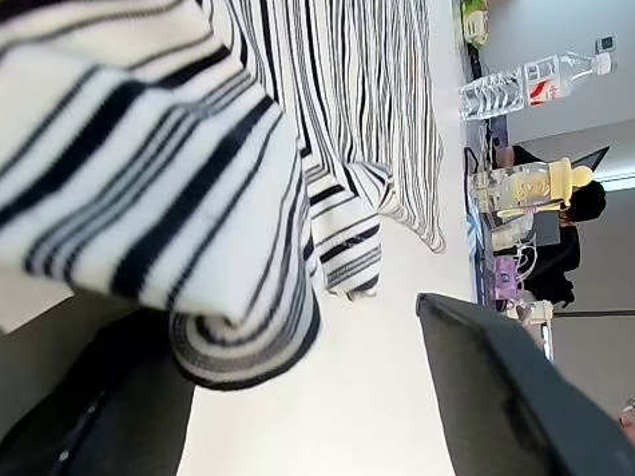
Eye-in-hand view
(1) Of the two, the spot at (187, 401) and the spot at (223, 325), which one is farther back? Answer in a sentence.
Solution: Of the spot at (187, 401) and the spot at (223, 325), the one farther from the camera is the spot at (187, 401).
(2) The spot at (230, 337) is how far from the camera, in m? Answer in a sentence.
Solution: The range from the camera to the spot at (230, 337) is 0.060 meters.
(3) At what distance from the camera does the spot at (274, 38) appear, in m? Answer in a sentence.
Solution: The range from the camera to the spot at (274, 38) is 0.139 meters.
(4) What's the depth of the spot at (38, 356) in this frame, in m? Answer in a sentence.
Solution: In this image, the depth of the spot at (38, 356) is roughly 0.069 meters.
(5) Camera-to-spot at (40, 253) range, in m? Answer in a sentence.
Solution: Relative to the camera, the spot at (40, 253) sits at a depth of 0.049 meters.
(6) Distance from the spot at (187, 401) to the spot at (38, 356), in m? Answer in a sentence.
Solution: The straight-line distance between the spot at (38, 356) and the spot at (187, 401) is 0.029 meters.
